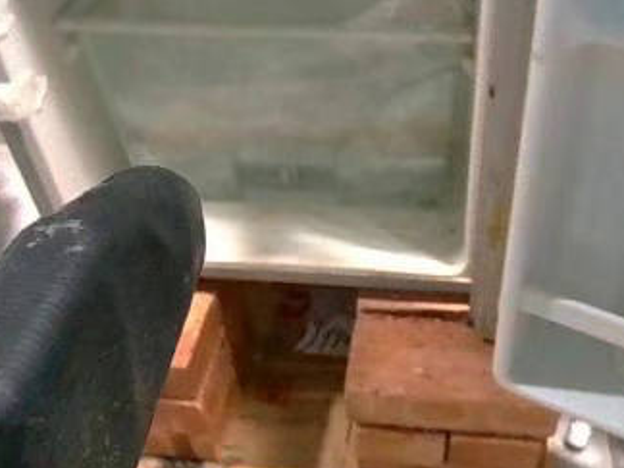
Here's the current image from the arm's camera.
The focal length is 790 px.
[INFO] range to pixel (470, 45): 66.3 cm
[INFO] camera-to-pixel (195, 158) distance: 82.6 cm
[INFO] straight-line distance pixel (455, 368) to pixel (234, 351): 27.6 cm
